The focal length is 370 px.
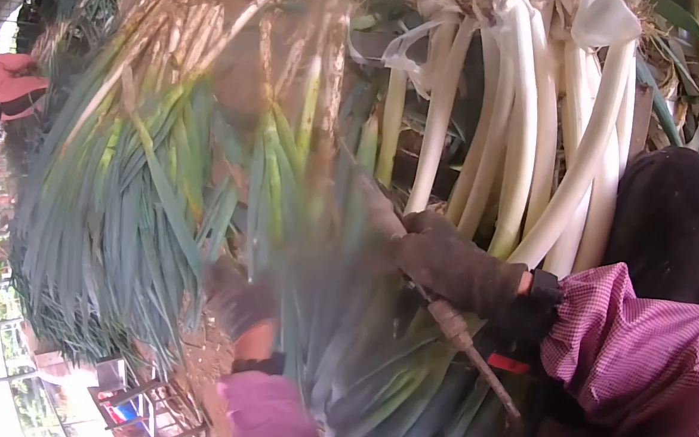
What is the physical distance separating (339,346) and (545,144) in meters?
0.36

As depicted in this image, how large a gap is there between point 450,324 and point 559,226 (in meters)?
0.13

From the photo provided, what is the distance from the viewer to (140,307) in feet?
2.35

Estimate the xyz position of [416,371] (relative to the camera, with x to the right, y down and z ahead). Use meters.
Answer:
(0.071, 0.162, 0.360)

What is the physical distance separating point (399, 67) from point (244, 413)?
470 mm

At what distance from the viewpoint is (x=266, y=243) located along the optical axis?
560 mm

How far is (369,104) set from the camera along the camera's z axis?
0.50m

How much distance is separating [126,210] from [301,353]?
46.4cm

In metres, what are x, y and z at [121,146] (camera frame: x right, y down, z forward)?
(-0.452, -0.138, 0.616)

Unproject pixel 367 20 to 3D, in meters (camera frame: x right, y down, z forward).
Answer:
(0.032, -0.327, 0.542)

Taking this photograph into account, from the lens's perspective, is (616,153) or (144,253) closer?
(616,153)

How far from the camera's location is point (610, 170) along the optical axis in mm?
281

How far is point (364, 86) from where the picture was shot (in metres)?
0.50

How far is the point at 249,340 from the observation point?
0.44m

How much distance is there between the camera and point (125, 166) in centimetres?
63.6

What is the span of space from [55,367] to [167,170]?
2.46m

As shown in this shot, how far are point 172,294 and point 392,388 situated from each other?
21.92 inches

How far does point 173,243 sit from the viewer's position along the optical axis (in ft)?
2.27

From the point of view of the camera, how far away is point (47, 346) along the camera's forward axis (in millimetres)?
1784
